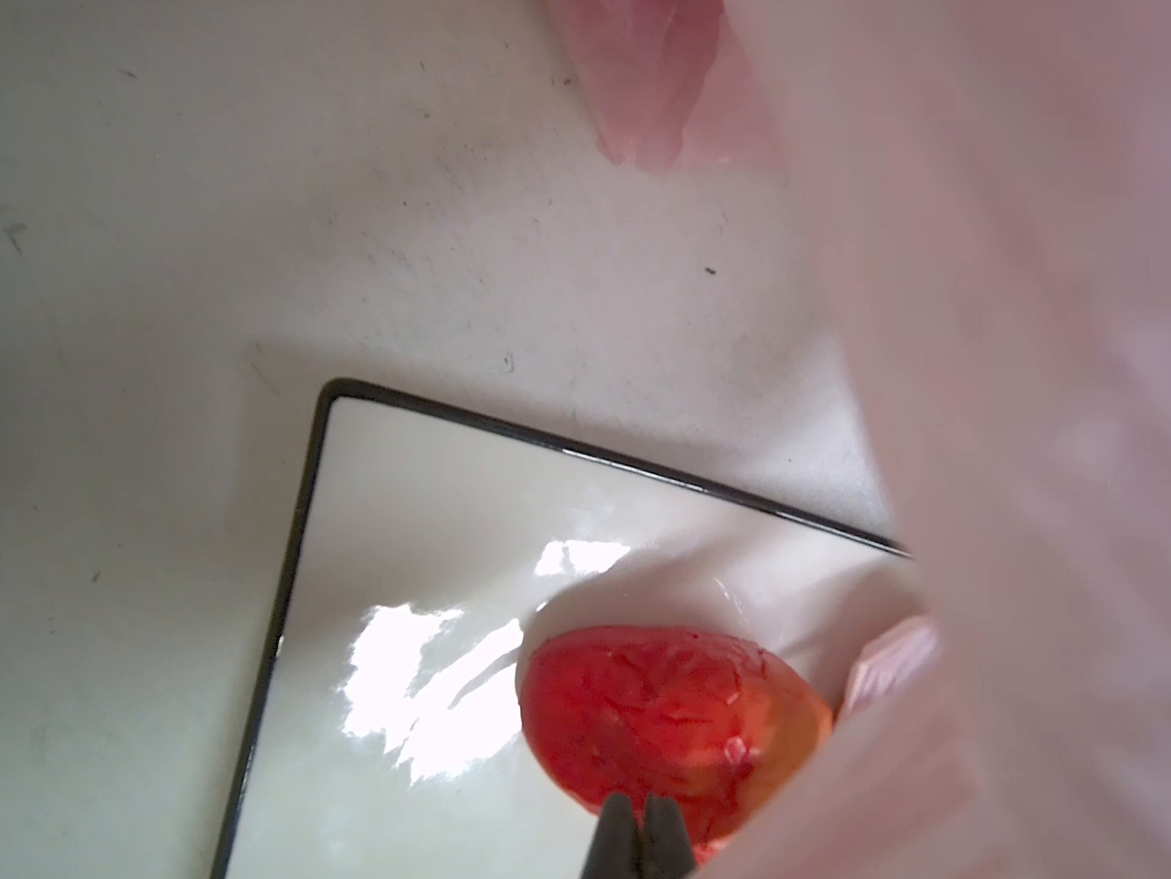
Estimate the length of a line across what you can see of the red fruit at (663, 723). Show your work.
True size ~ 6.7 cm
Opposite edges: (526, 673), (794, 771)
Size in the image = sqrt((794 - 526)**2 + (771 - 673)**2) = 285 px
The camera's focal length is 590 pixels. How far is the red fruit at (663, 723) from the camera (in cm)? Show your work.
Distance = focal length * true size / size in the image = 590 * 6.7 / 285 = 13.9 cm
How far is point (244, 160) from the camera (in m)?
0.14
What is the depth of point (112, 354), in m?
0.13
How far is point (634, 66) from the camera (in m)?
0.15
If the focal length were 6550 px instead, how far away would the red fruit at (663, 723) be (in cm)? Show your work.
Distance = focal length * true size / size in the image = 6550 * 6.7 / 285 = 154.0 cm
